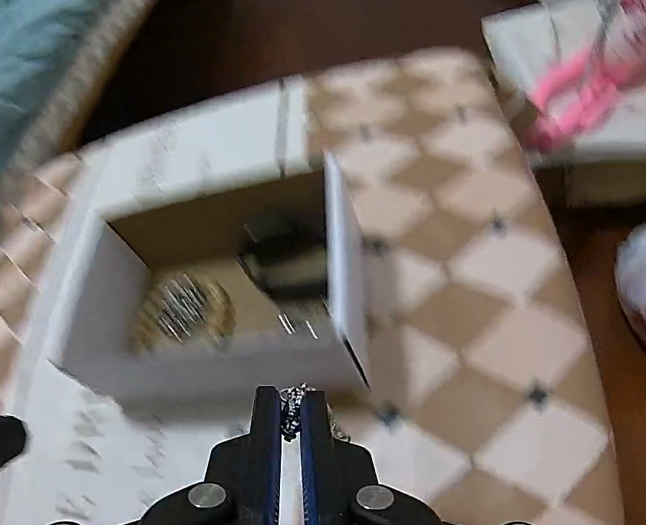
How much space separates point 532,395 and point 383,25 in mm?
1422

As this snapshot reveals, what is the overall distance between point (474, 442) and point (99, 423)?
0.251 m

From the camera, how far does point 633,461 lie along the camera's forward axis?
1.746 ft

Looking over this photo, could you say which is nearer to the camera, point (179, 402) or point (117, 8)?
point (179, 402)

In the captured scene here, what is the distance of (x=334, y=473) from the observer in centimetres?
8.6

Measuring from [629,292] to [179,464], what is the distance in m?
0.650

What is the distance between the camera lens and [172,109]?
141.1cm

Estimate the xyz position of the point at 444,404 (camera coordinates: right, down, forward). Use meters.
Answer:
(0.068, 0.077, 0.248)

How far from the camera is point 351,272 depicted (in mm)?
258

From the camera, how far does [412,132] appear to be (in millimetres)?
379

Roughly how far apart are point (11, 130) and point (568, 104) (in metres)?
0.888

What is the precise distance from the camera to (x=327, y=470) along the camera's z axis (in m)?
0.087

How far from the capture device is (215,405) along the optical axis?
285mm

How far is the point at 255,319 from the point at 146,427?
105mm

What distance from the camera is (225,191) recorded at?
0.301 metres

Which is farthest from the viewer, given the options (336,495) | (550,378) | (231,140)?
(231,140)

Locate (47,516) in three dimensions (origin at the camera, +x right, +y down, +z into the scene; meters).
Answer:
(-0.195, 0.182, 0.261)

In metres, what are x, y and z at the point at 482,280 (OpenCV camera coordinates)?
(0.100, 0.011, 0.285)

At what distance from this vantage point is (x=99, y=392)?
0.287 metres

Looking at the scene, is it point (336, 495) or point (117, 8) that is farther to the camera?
point (117, 8)

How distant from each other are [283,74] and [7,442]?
4.452 feet

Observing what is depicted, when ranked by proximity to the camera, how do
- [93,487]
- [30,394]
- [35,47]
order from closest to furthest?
[93,487], [30,394], [35,47]

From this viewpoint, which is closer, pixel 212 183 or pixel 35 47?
pixel 212 183
